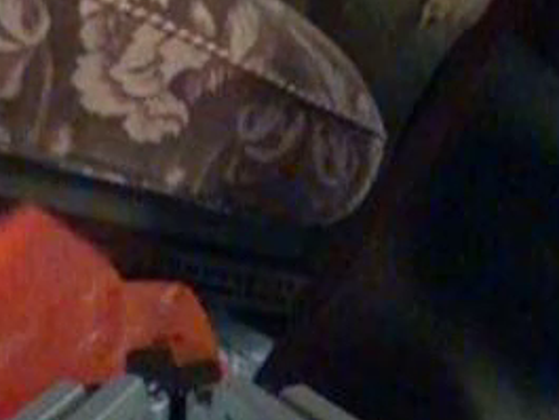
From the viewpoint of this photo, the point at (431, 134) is 70 centimeters away.
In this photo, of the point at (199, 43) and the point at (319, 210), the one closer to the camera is the point at (199, 43).
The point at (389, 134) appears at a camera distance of 125 centimeters.
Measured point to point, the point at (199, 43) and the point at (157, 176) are 14 centimeters apart.
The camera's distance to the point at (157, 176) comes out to 90 centimeters.
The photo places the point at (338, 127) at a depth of 112 centimeters.
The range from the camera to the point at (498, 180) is 72 centimeters.
